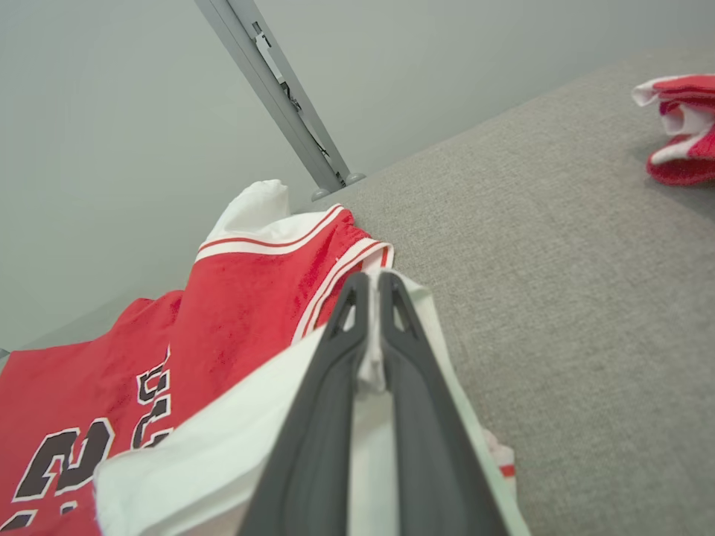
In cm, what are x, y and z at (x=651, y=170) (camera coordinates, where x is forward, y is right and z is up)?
(16.8, 14.4, 4.8)

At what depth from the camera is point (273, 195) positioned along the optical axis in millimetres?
323

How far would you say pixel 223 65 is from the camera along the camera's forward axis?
53.0cm

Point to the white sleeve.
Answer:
[230,438]

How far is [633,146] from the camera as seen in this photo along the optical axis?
197 mm

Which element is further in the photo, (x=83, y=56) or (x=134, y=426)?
(x=83, y=56)

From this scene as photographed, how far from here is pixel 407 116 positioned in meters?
0.576

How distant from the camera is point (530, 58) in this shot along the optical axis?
512mm

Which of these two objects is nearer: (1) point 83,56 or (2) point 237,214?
(2) point 237,214

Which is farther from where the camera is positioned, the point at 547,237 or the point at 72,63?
the point at 72,63

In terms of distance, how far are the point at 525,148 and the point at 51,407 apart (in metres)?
0.392

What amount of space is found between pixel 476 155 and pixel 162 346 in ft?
0.868

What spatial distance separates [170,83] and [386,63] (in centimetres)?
32.0

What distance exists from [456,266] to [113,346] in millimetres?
259

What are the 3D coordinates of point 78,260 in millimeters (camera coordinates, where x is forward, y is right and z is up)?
(755, -563, 16)

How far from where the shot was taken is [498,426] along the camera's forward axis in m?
0.129

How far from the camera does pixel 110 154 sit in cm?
61.1

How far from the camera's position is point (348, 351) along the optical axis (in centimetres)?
7.7
